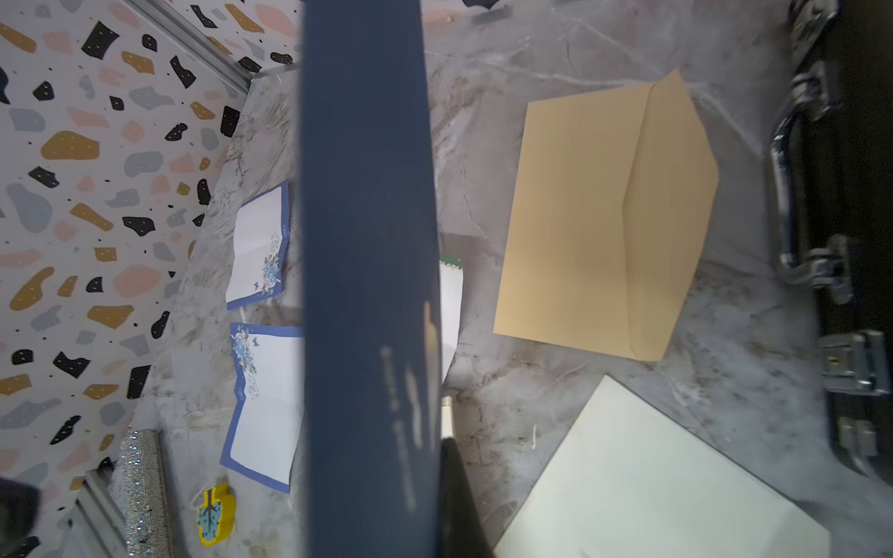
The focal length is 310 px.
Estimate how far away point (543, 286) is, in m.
0.269
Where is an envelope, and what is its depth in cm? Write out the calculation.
Pixel: (618, 173)
Opposite edges: (590, 350), (631, 86)
Size in pixels = sqrt((631 - 590)^2 + (350 - 86)^2) = 267 px
Real size ≈ 21.7 cm
Depth = focal length * real size / size in pixels = 310 * 21.7 / 267 = 25.2 cm
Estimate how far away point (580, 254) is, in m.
0.261
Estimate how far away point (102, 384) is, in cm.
54.2
